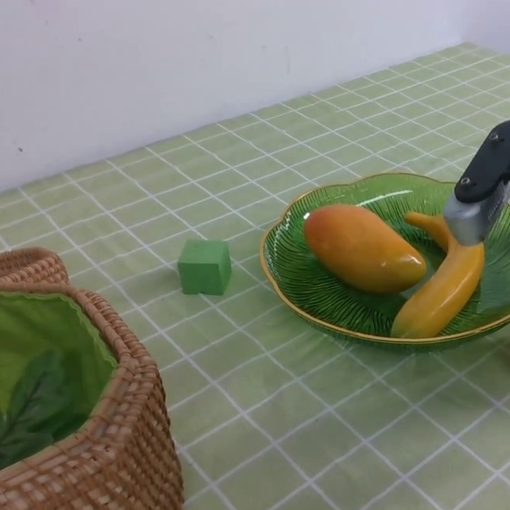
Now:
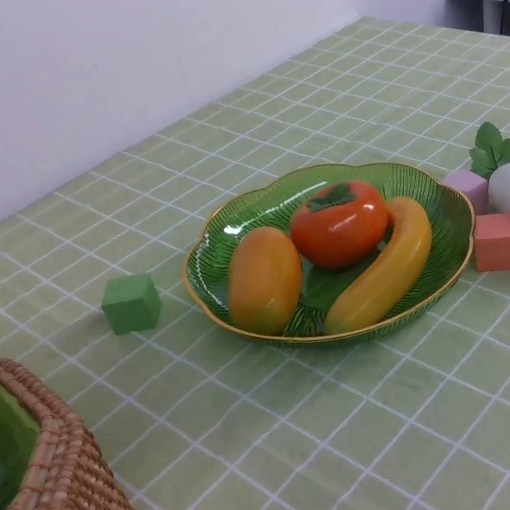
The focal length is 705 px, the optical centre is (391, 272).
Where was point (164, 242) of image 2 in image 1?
[243, 216]
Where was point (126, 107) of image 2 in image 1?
[229, 81]
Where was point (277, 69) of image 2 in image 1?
[375, 74]
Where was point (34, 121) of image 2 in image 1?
[143, 77]
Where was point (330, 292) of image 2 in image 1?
[395, 298]
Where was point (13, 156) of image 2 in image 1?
[117, 106]
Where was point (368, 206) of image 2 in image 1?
hidden
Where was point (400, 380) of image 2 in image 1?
[450, 397]
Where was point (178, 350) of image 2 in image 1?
[240, 321]
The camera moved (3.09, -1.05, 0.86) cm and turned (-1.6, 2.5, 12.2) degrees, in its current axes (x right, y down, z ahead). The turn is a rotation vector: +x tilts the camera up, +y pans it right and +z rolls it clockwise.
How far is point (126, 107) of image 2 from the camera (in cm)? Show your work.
Match in image 1: (229, 81)
Lens distortion: small
With the camera's turn undone = (229, 81) rotated by (1.6, -2.5, -12.2) degrees = (155, 100)
Parallax in x = 155 - 126 = 29 px
Pixels from centre = 155 - 391 = -236 px
Depth = (focal length * move right - pixels from centre * move ahead) / parallax = (705 * 3.09 - (-236) * 0.86) / 29 = (2178.45 - (-202.96)) / 29 = 2381.41 / 29 = 82.1 cm
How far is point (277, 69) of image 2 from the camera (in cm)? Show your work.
Match in image 1: (375, 74)
Lens distortion: small
With the camera's turn undone = (375, 74) rotated by (1.6, -2.5, -12.2) degrees = (300, 63)
Parallax in x = 300 - 277 = 23 px
Pixels from centre = 300 - 391 = -91 px
Depth = (focal length * move right - pixels from centre * move ahead) / parallax = (705 * 3.09 - (-91) * 0.86) / 23 = (2178.45 - (-78.26)) / 23 = 2256.71 / 23 = 98.1 cm
